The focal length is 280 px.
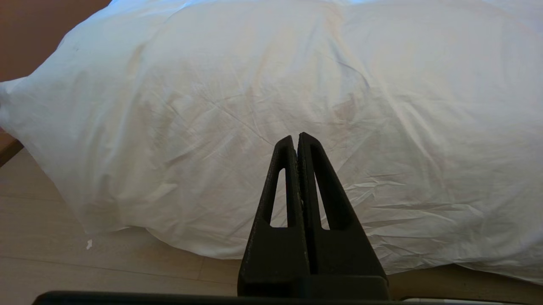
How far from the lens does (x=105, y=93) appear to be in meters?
0.45

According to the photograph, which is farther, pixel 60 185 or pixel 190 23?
pixel 60 185

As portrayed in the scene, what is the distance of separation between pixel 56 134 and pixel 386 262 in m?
0.64

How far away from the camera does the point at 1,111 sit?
512 millimetres

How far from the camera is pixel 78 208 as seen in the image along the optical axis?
1.980 ft

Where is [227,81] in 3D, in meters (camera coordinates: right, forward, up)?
(-0.070, 0.422, 0.114)

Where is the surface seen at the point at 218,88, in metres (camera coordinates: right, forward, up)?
(-0.084, 0.423, 0.103)

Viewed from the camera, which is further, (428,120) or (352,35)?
(352,35)

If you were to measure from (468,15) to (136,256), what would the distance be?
967mm

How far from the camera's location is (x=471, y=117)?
1.250ft

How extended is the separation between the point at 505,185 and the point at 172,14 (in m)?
0.60

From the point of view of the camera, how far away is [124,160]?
0.47 m

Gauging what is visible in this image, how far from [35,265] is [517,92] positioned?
1.16m

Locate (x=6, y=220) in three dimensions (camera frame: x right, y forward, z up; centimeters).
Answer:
(-85.0, 86.9, -20.4)

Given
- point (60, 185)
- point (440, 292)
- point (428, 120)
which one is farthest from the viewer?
point (440, 292)

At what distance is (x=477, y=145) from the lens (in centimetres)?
37.9

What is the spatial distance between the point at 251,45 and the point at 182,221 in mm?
346

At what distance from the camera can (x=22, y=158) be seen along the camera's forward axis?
1.05 metres

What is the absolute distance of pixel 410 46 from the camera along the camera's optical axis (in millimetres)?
432

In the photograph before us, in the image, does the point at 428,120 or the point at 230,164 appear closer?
the point at 428,120

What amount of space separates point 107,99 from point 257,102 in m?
0.25

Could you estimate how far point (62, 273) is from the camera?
0.76 m

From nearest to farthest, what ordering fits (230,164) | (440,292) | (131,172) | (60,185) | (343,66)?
(343,66), (230,164), (131,172), (60,185), (440,292)
